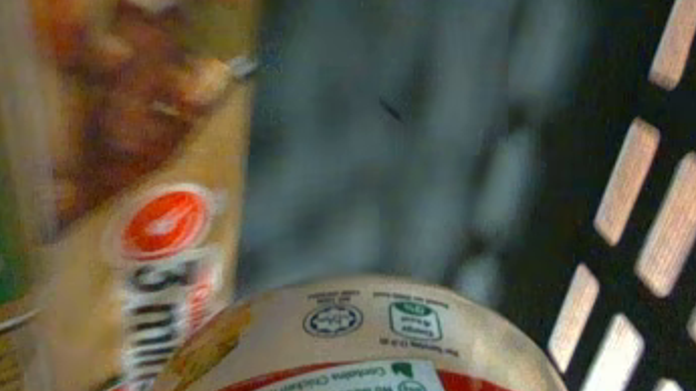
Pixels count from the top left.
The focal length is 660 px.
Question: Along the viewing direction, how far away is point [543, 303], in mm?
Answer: About 216 millimetres

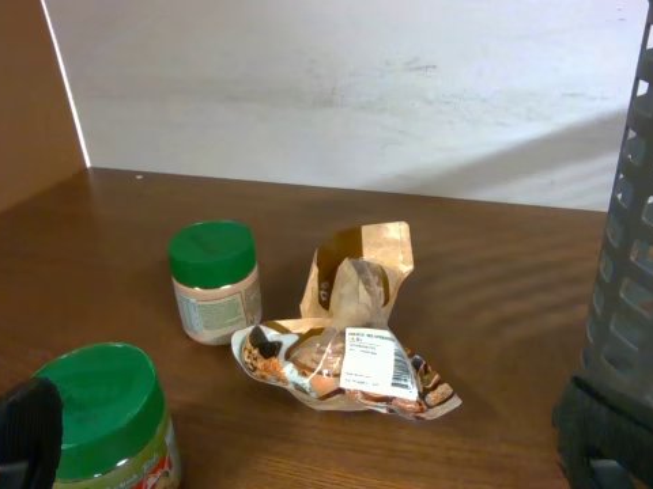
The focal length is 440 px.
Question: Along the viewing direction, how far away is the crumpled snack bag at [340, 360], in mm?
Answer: About 274 millimetres

